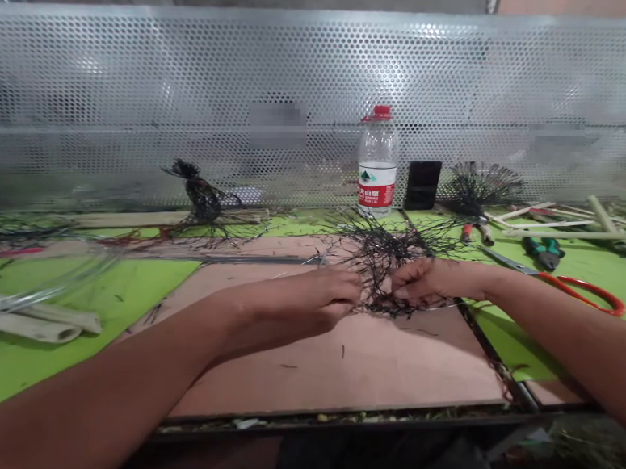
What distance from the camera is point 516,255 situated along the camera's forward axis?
0.411 m

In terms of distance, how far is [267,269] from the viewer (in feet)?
1.519

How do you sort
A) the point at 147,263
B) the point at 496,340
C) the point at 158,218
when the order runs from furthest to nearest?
1. the point at 158,218
2. the point at 147,263
3. the point at 496,340

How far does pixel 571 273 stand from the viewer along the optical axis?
1.147ft

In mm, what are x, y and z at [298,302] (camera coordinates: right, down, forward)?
(-13, 97, 276)

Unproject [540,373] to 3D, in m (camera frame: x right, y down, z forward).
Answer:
(0.221, 0.180, 0.203)

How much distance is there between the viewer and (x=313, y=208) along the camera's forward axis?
75.8 cm

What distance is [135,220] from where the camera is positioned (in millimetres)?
753

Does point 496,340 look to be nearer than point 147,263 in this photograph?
Yes

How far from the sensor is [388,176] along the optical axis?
57.5 centimetres

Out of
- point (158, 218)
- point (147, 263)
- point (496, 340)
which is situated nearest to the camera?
point (496, 340)

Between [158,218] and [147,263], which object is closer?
[147,263]

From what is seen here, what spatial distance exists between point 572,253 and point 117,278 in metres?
0.819

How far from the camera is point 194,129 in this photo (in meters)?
1.074

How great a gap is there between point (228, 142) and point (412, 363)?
44.05 inches

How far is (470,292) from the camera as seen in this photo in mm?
253

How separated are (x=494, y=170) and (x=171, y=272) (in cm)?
78.7

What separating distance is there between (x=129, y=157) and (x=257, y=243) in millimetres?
988

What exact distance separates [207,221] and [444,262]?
540 millimetres

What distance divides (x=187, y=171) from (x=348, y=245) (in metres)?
0.341

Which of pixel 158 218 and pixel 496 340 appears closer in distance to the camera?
pixel 496 340

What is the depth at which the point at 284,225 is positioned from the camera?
0.658 meters

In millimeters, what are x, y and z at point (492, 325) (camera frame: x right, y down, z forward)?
(218, 147, 269)
